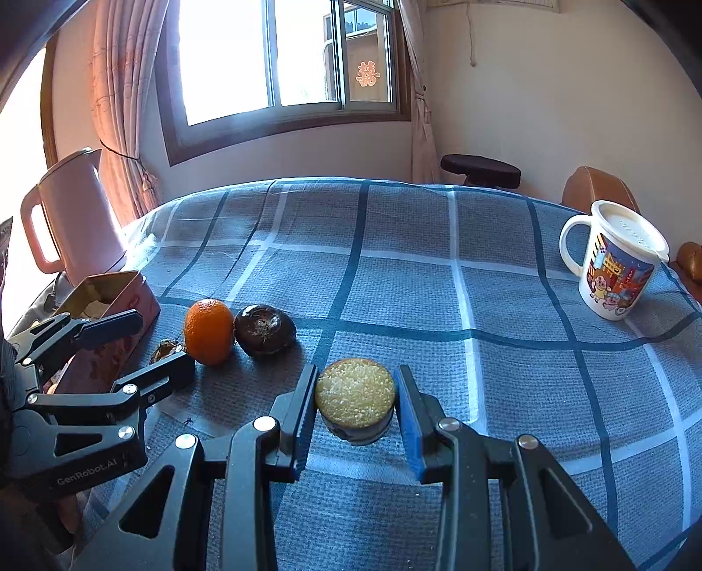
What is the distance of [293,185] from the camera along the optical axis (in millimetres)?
323

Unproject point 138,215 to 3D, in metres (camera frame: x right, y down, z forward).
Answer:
(-0.817, -0.331, 0.739)

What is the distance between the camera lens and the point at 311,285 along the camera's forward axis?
0.798 ft

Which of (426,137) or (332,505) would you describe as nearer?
(332,505)

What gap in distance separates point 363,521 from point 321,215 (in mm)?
293

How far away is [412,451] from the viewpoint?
2.88 inches

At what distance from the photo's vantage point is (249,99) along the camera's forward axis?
101.0cm

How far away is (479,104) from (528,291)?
89.65 inches

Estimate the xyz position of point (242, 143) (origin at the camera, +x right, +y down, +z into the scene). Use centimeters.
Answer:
(-52.4, -74.5, 102.9)

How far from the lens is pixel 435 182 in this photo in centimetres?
207.9

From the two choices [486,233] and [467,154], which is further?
[467,154]

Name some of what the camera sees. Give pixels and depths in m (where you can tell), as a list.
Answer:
- white cartoon mug (614, 268)
- pink kettle (75, 215)
- blue checked cloth (395, 285): 0.241 m

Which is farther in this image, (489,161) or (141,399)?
(489,161)

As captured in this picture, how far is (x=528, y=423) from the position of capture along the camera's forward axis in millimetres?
128

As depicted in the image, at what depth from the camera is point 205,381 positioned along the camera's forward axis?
0.166 m

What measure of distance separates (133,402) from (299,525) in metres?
0.099

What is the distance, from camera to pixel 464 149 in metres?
1.923
